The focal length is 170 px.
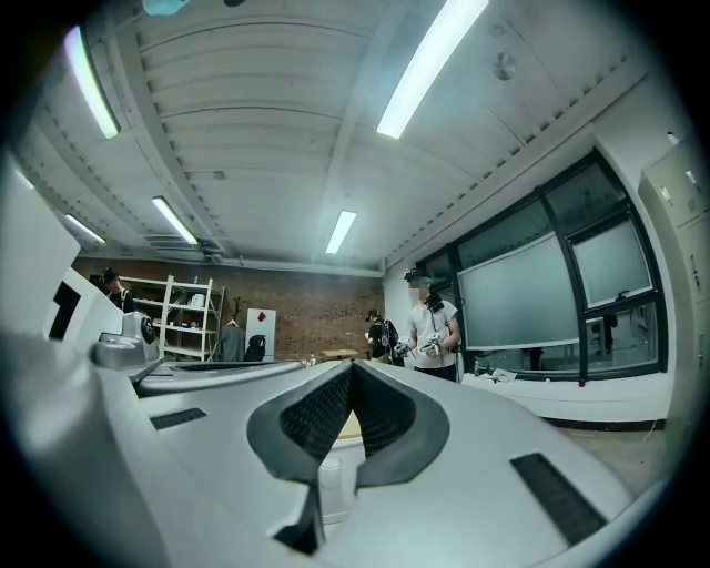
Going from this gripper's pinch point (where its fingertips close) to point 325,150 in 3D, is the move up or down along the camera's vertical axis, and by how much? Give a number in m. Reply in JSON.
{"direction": "up", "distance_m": 1.332}

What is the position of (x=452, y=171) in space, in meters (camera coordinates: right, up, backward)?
(1.141, 1.260, -1.608)

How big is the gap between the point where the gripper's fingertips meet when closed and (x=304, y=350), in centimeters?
368.0

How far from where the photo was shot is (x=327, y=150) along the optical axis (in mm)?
1423

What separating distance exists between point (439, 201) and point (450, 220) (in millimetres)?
338

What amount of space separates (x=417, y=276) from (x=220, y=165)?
7.906 feet

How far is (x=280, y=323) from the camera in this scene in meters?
3.315

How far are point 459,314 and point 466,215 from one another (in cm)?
148.7

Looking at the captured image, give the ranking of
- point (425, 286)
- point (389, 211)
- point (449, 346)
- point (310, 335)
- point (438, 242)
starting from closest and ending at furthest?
point (449, 346) < point (425, 286) < point (389, 211) < point (438, 242) < point (310, 335)

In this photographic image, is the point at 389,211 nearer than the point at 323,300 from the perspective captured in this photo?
Yes

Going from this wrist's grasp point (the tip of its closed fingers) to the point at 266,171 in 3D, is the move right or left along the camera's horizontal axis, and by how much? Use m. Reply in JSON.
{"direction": "left", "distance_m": 0.999}

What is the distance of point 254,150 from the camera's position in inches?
51.29

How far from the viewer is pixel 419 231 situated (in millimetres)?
2895

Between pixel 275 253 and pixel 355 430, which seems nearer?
pixel 355 430

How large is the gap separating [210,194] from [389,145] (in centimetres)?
237.3

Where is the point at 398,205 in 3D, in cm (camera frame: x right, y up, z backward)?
(63.1, 104.8, -226.0)

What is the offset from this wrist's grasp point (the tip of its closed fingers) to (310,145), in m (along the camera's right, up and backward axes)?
(-0.434, 1.354, -1.252)

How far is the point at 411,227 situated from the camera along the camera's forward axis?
2.813 meters

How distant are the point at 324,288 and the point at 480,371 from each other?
333.4cm

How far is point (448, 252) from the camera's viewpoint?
2657 millimetres

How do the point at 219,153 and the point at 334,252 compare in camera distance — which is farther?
the point at 334,252

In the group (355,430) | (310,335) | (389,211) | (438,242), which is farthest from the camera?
(310,335)

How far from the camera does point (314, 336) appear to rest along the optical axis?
135.87 inches

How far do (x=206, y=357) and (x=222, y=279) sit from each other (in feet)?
5.521

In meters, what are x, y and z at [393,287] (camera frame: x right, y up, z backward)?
(0.892, -0.222, -3.837)

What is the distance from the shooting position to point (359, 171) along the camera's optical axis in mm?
1697

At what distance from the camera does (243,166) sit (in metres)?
1.461
